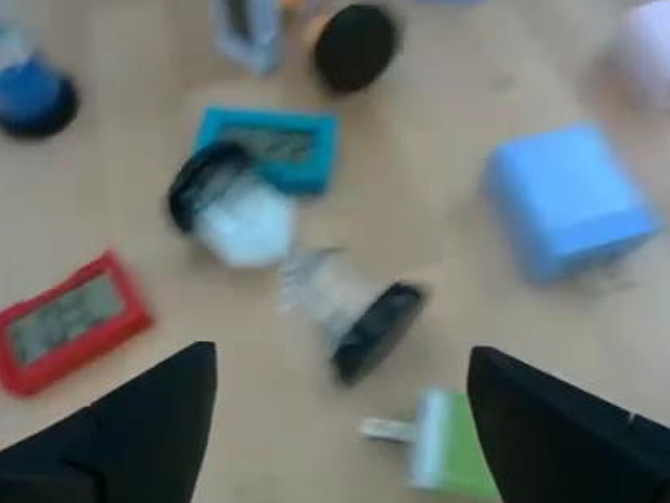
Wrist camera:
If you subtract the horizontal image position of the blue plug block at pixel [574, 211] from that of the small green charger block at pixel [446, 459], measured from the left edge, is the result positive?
no
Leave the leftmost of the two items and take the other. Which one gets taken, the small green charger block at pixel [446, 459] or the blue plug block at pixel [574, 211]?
the blue plug block
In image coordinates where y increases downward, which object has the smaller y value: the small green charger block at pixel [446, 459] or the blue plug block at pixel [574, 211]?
the blue plug block
